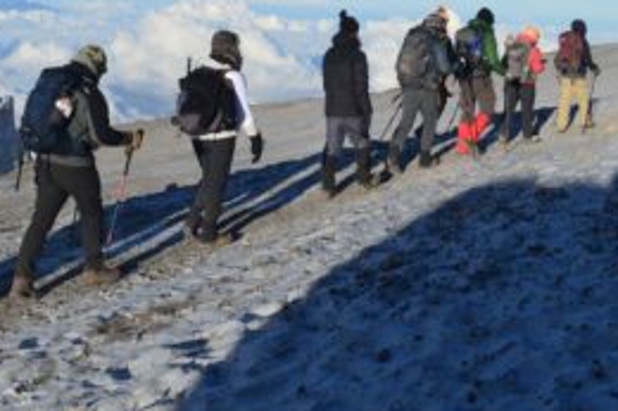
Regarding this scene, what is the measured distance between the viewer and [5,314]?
10099mm

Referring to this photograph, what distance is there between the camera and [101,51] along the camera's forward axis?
9695 millimetres

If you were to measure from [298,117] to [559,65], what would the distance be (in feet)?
54.8

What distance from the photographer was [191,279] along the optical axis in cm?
1058

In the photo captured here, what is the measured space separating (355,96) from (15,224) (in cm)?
812

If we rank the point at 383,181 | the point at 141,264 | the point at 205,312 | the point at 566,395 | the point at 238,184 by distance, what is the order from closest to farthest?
the point at 566,395, the point at 205,312, the point at 141,264, the point at 383,181, the point at 238,184

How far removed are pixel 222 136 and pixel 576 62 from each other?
8.19 m

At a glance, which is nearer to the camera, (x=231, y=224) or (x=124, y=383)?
(x=124, y=383)

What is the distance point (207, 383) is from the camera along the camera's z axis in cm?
713

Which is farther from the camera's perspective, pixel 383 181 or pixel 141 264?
pixel 383 181

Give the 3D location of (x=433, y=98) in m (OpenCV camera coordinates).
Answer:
(1.88, -1.61, 14.11)

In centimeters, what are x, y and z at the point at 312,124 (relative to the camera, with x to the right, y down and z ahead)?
(12, -266, 3079)

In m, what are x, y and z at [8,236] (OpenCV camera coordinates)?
(-5.24, 0.52, 16.66)

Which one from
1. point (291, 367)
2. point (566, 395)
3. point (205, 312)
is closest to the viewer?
point (566, 395)

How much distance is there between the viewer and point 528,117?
16.6 metres

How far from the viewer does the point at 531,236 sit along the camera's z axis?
9.66 metres

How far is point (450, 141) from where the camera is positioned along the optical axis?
19.0 metres

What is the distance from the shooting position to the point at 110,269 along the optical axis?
10.8m

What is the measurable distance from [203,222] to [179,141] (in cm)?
1746

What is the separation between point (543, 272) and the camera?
847cm

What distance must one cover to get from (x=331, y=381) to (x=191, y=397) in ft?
3.31

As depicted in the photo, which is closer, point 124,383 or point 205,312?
point 124,383

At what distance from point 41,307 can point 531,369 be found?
224 inches
